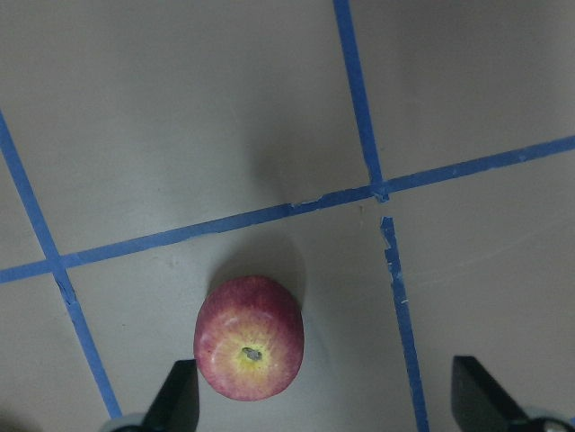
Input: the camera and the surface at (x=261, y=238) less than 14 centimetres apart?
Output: no
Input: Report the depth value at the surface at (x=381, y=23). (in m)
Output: The camera is 0.262 metres from the surface at (x=381, y=23).
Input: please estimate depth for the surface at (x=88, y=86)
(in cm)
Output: The camera is 26.7 centimetres from the surface at (x=88, y=86).
